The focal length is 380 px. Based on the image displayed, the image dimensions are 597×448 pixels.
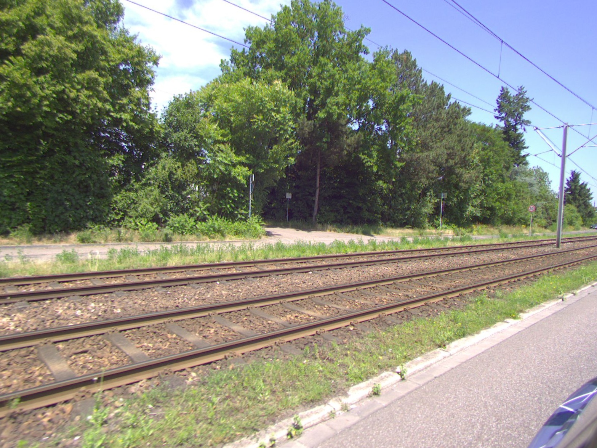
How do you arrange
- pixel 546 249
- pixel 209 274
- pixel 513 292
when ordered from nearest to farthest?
1. pixel 513 292
2. pixel 209 274
3. pixel 546 249

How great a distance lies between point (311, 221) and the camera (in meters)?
32.3

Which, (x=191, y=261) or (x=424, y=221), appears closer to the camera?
(x=191, y=261)

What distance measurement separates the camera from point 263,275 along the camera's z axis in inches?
349

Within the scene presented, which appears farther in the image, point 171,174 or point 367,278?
point 171,174

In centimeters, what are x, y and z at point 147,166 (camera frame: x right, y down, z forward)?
(-790, -288, 1913)

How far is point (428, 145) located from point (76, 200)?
27888mm

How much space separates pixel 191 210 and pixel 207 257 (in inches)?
329

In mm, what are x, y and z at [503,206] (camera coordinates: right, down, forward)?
(25018, -2042, 48682)

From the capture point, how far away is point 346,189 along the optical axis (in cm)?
3168

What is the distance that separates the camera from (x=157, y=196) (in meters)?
17.3

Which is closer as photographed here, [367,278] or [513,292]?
[513,292]

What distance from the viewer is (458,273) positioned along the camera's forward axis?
36.2ft

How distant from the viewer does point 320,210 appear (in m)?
32.9

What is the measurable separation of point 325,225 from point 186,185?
1352cm

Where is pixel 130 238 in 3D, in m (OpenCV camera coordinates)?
(-7.16, 0.62, 15.64)

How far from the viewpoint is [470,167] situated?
40.0 m

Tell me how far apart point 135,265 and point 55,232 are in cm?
823

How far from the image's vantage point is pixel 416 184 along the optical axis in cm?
3549

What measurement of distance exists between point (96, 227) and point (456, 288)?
44.7 ft

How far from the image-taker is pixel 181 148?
17.8 m

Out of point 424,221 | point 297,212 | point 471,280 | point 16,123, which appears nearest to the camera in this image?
point 471,280

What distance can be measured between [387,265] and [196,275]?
6.35 metres
